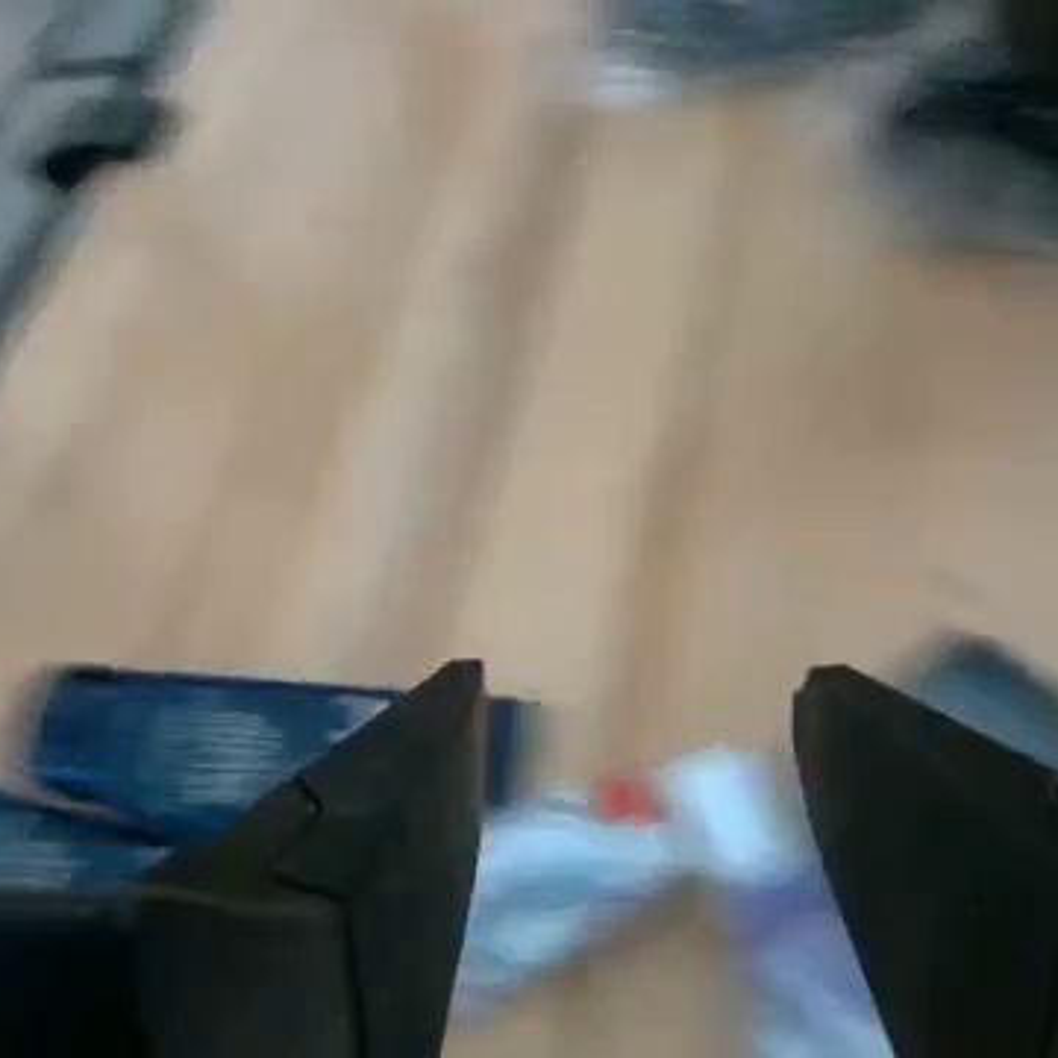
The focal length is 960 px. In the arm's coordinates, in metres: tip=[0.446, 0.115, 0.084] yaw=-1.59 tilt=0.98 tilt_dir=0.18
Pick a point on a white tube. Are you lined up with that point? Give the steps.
White tube: pixel (695, 824)
Where the gripper would land if it went straight down: (718, 859)
Error right in the picture ≈ -0.004 m
Error up in the picture ≈ 0.007 m
Picture right, in the arm's axes = (cos(yaw), sin(yaw)) = (cos(-1.59), sin(-1.59)) = (-0.019, -1.000)
Picture up, in the arm's axes = (-sin(yaw), cos(yaw)) = (1.000, -0.019)
Move = error right × picture right + error up × picture up = -0.004 × (-0.019, -1.000) + 0.007 × (1.000, -0.019) = (0.007, 0.004) m
New position = tip + move = (0.446, 0.115) + (0.007, 0.004) = (0.453, 0.119) m
Distance to move = √(0.007² + 0.004²) = 0.008 m
Lined up (within 0.02 m)? 0.008 < 0.02, so yes
